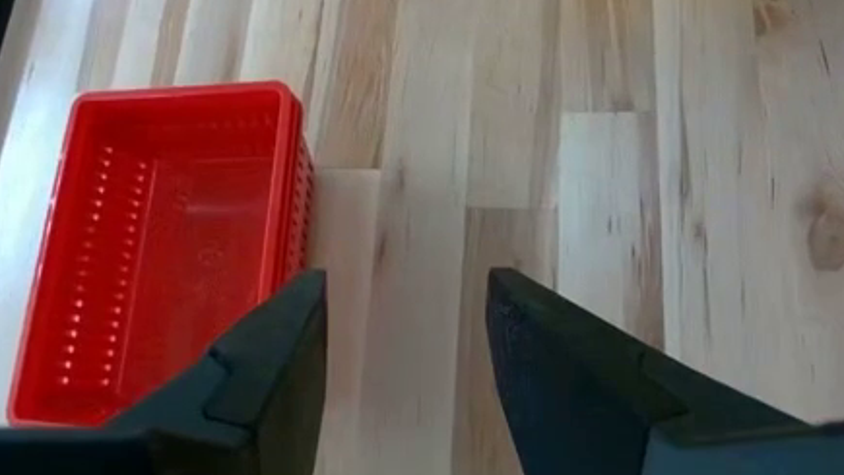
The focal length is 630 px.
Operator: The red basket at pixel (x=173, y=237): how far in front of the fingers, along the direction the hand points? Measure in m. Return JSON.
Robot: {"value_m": 0.209}
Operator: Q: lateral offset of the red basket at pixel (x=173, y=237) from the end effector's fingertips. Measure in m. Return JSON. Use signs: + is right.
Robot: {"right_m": -0.109}
